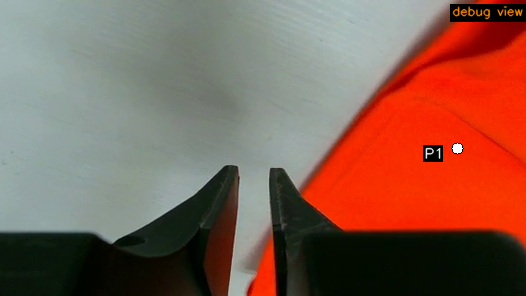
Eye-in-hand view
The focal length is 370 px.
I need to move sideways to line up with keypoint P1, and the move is 114 millimetres right.
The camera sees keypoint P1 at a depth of 206 millimetres.
